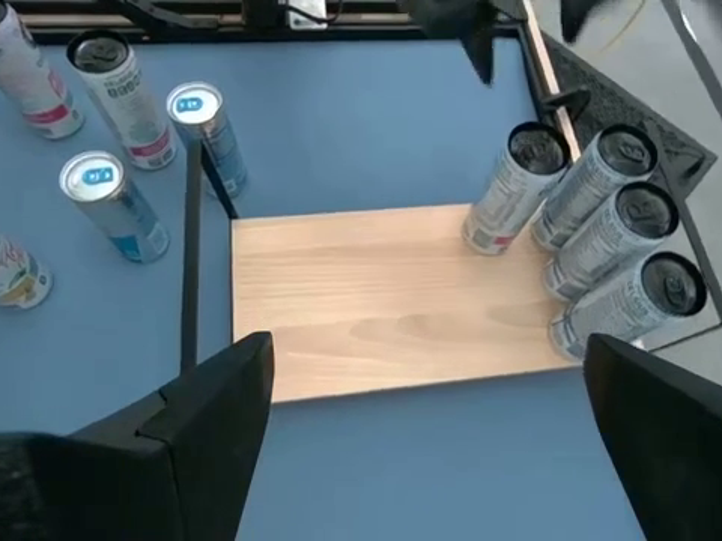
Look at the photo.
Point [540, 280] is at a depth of 526 mm.
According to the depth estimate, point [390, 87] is 666 mm from the camera.
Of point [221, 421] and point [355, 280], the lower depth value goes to point [221, 421].
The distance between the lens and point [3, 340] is 504 mm.
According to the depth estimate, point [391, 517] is 454 mm from the camera.
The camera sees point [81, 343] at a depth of 508 mm.
